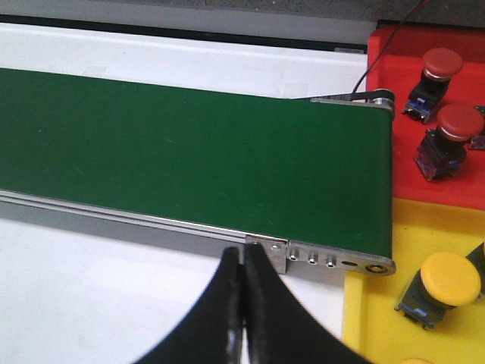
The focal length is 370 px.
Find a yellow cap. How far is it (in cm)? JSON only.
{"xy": [450, 278], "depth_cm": 25.6}
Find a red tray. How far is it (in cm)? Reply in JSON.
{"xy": [396, 72], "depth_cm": 47.8}
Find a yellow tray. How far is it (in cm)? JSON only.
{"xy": [377, 331], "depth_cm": 31.0}
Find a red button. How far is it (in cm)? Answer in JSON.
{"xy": [443, 62], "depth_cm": 37.2}
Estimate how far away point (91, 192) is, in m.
0.325
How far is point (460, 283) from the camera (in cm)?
25.4
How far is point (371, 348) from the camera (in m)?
0.304
